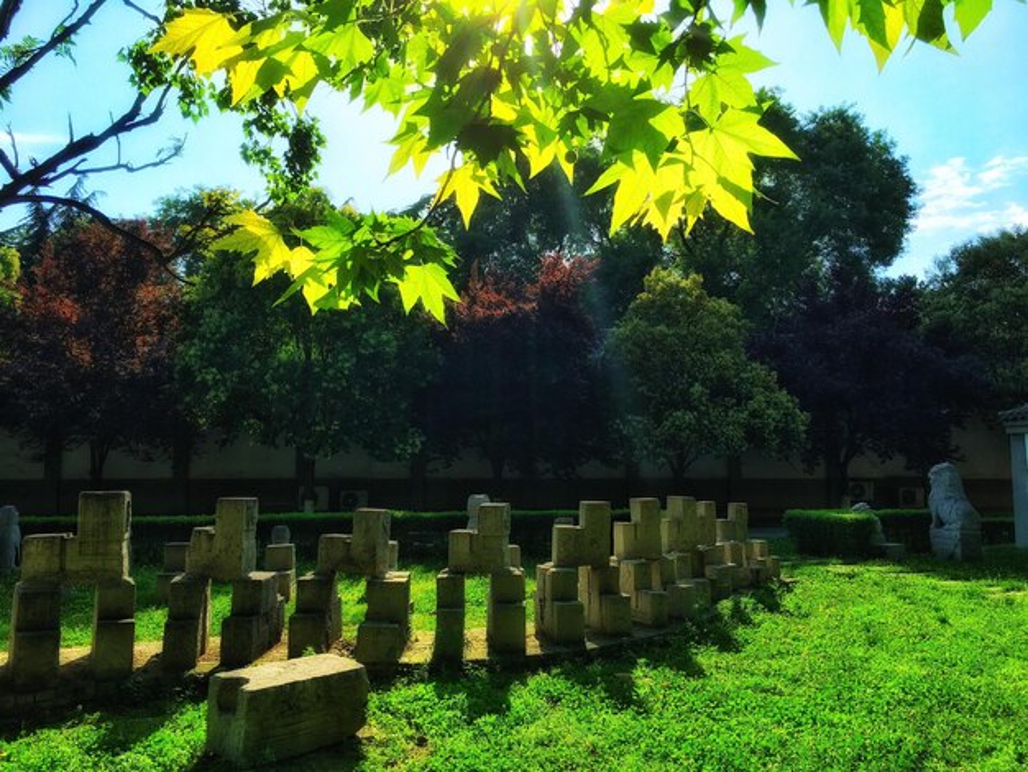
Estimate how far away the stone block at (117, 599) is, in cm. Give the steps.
Endpoints: (115, 578), (115, 620)
Actual span ≈ 28.5 cm
Apparent span = 620 - 578 = 42 px
Focal length ≈ 770 px
Depth = focal length × actual span / apparent span = 770 × 28.5 / 42 = 522.5 cm
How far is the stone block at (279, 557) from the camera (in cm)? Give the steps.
Endpoints: (264, 557), (295, 557)
Actual span ≈ 28.4 cm
Apparent span = 295 - 264 = 31 px
Depth = focal length × actual span / apparent span = 770 × 28.4 / 31 = 705.4 cm
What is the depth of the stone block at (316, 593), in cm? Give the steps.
Endpoints: (295, 598), (339, 598)
Actual span ≈ 33.0 cm
Apparent span = 339 - 295 = 44 px
Depth = focal length × actual span / apparent span = 770 × 33.0 / 44 = 577.5 cm
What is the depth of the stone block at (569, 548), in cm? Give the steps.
Endpoints: (568, 525), (568, 567)
Actual span ≈ 36.5 cm
Apparent span = 567 - 525 = 42 px
Depth = focal length × actual span / apparent span = 770 × 36.5 / 42 = 669.2 cm
